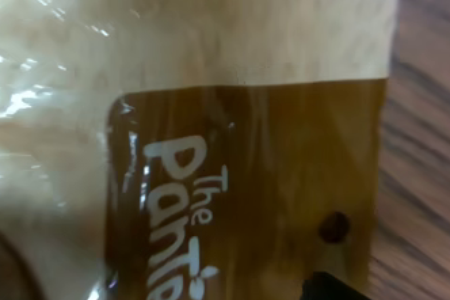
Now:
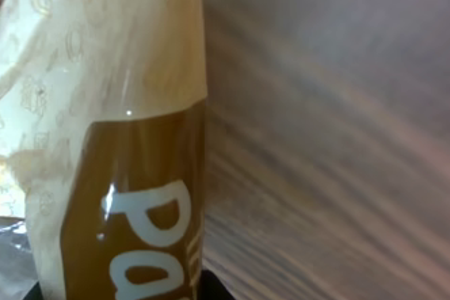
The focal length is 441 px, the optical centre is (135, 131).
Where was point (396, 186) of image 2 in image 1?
[441, 156]
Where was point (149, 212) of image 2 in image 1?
moved
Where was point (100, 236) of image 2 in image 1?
moved
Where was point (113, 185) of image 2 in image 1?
moved
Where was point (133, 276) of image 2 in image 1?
moved
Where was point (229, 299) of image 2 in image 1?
on the gripper
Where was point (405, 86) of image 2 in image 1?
out of view
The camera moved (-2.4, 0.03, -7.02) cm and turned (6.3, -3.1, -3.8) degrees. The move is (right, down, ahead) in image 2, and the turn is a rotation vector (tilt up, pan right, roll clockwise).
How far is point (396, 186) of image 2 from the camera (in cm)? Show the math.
In image 1: (441, 156)
Lens distortion: small
Without the rotation = (441, 156) rotated by (-6.3, 3.1, 3.8) degrees = (479, 230)
Shift in x = 479 - 396 = 83 px
Pixels from centre = 479 - 135 = 344 px
Depth = (focal length · move right - pixels from centre · move ahead) / shift = (441 · (-2.4) - 344 · (-7.02)) / 83 = (-1058.4 - (-2414.88)) / 83 = 1356.48 / 83 = 16.3 cm
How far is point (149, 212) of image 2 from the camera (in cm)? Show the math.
In image 1: it moved, so can't triangulate
Depth ≈ 6.5 cm
